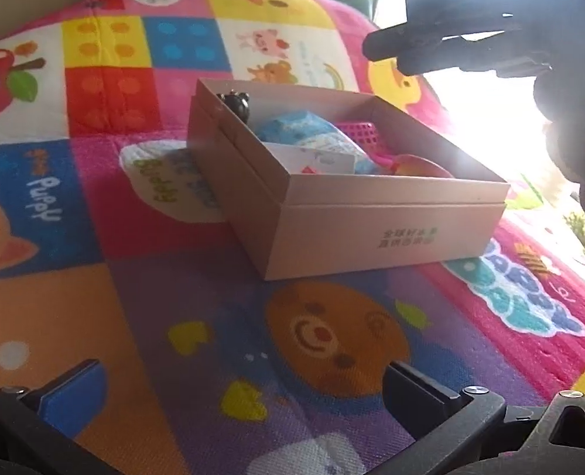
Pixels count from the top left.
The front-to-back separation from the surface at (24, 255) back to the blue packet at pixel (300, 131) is 12cm.
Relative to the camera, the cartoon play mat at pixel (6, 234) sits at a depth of 23cm.
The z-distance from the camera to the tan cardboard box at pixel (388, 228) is 27cm.
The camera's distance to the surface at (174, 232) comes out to 28cm.
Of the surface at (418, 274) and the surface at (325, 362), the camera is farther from the surface at (418, 274).
